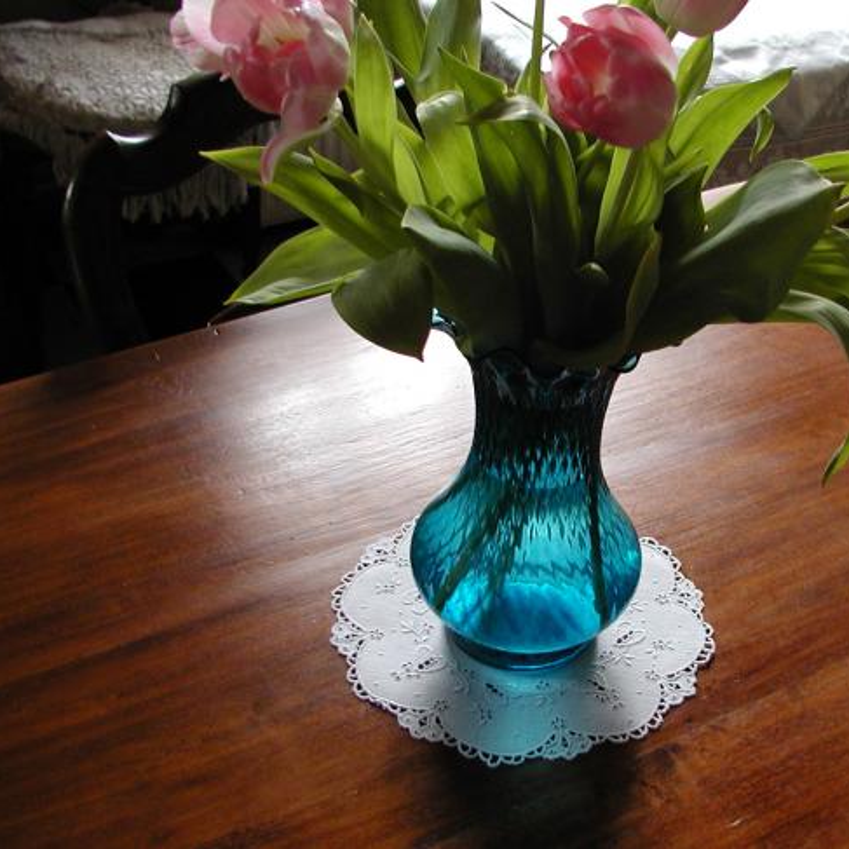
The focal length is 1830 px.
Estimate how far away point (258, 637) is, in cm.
126.9
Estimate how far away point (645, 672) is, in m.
1.283
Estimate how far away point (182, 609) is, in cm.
128.3
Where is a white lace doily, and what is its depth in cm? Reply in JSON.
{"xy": [522, 698], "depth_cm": 125.7}
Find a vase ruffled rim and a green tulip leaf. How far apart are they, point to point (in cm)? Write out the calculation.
Vase ruffled rim: pixel (536, 368), depth ≈ 111.2 cm
Green tulip leaf: pixel (741, 255), depth ≈ 104.4 cm
Offset across the image ≈ 13.4 cm
Depth offset = 111.2 - 104.4 = 6.8 cm
Straight-line distance = √(offset across the image² + depth offset²) = √(13.4² + 6.8²) = 15.0 cm
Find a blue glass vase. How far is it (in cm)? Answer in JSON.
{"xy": [530, 520], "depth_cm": 118.8}
